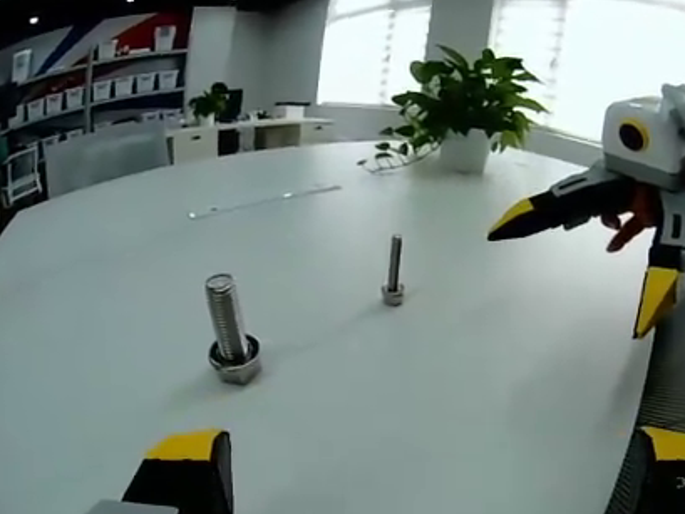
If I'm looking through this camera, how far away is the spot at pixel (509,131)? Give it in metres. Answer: 0.837 metres
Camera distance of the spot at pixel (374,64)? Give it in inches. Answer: 138.0 inches
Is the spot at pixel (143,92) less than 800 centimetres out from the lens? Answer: Yes
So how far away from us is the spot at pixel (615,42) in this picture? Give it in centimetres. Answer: 149.1 centimetres
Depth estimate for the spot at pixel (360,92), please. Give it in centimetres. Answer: 375.1 centimetres
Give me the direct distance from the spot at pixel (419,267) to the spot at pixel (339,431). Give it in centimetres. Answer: 22.7 centimetres
